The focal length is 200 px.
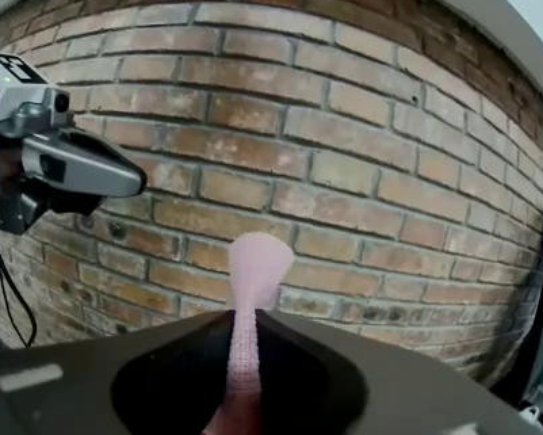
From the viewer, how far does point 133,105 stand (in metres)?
0.280

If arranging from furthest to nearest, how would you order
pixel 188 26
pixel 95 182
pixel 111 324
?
pixel 111 324 > pixel 188 26 > pixel 95 182

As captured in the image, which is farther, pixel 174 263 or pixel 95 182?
pixel 174 263

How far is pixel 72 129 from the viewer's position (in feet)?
0.467

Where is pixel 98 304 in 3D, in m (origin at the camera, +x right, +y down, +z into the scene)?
(-0.384, 0.201, 0.346)

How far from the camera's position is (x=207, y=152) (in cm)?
30.6

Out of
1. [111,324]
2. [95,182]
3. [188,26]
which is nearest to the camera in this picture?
[95,182]

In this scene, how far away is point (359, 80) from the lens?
299 mm

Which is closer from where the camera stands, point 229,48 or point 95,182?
point 95,182

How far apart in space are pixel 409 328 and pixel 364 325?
12.7 centimetres

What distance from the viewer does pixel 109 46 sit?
249mm

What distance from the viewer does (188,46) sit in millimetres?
268

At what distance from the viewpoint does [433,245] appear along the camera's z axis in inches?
14.33

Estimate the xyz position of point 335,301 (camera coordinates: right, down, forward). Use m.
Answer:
(0.122, 0.158, 0.370)

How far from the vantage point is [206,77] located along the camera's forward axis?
282mm

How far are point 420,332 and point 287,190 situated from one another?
1.532 feet

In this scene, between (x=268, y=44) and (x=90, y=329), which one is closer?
(x=268, y=44)

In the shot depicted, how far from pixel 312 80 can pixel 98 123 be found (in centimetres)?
39.0

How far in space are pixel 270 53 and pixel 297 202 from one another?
0.825 ft

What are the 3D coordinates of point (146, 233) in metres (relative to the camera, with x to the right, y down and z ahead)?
(-0.221, 0.030, 0.324)

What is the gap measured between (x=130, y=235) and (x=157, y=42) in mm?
358

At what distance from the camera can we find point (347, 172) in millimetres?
327

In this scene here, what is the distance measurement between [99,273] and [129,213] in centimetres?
16.2
